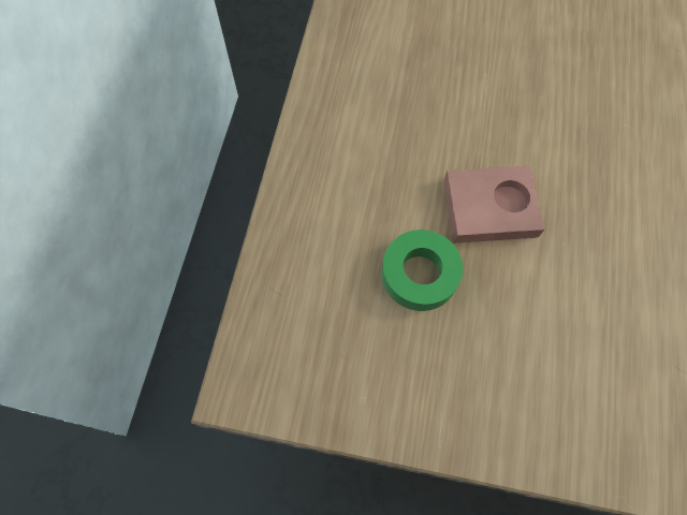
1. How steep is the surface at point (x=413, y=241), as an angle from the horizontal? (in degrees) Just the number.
1
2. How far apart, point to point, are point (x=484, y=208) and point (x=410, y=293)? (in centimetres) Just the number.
10.2
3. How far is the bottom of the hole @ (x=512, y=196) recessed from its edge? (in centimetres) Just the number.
1.1
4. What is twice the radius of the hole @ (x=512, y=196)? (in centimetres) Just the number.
3.1
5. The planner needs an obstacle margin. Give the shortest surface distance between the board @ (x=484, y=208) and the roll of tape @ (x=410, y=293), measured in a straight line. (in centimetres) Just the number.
0.9
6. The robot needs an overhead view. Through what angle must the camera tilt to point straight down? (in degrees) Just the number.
22
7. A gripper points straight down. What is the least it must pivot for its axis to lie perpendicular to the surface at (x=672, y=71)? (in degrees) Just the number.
0
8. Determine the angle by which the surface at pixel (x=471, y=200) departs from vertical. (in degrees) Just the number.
90
